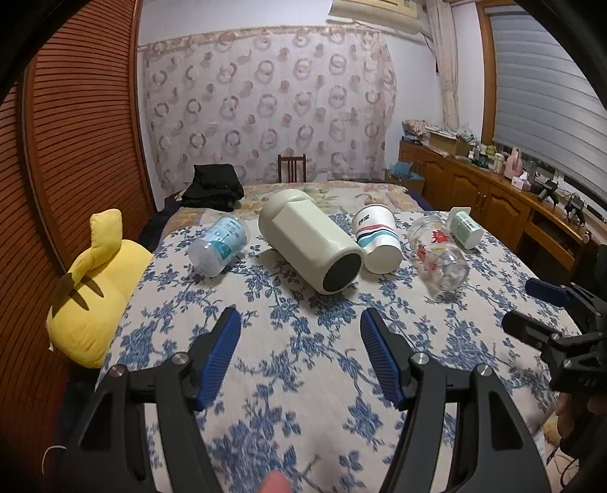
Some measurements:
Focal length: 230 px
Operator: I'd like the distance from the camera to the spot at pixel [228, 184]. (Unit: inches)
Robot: approximately 43.5 in
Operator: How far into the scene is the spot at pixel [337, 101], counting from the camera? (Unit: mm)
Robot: approximately 1710 mm
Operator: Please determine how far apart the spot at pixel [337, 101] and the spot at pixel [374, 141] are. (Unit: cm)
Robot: approximately 50.3 cm
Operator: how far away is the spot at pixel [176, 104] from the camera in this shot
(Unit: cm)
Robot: approximately 148.2 cm
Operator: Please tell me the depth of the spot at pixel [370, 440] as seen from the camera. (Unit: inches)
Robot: approximately 5.1 in
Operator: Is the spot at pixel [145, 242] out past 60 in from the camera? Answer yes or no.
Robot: no
